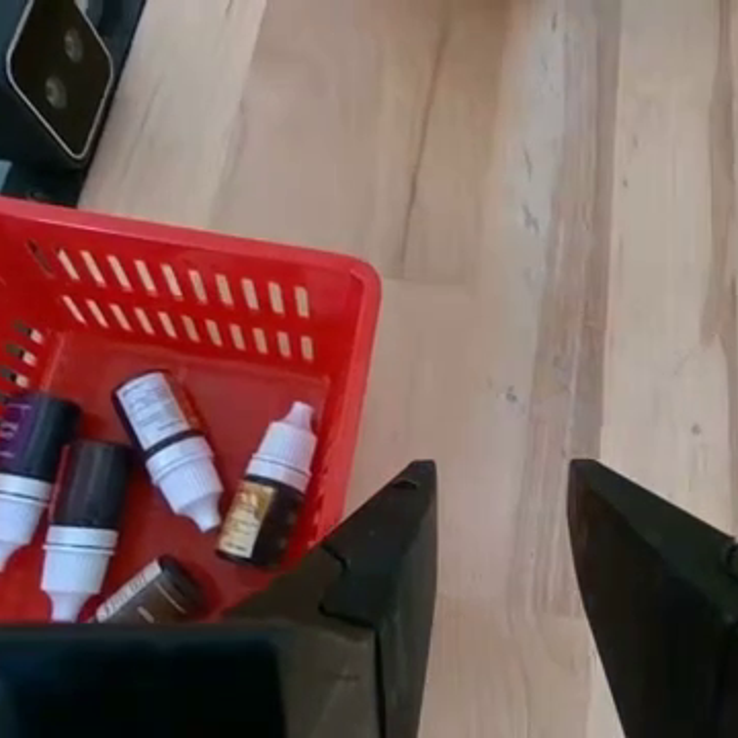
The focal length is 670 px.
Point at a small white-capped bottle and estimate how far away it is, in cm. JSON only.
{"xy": [257, 529], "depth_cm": 17.7}
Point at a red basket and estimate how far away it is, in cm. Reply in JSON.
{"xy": [44, 298], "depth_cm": 18.9}
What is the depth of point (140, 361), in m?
0.206
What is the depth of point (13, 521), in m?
0.174
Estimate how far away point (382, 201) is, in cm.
23.3
